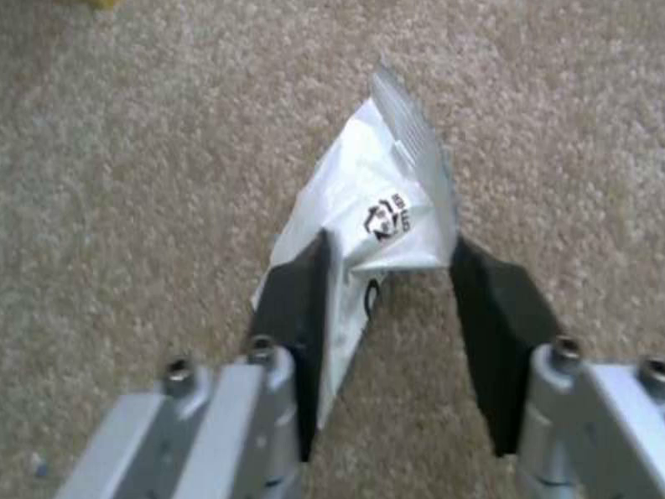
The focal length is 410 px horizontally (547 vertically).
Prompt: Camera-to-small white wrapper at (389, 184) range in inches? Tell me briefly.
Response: 5.0 inches from the camera.

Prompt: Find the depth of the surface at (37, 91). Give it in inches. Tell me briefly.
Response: About 9.3 inches.

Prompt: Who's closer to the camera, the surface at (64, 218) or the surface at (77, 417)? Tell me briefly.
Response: Looks like the surface at (77, 417).

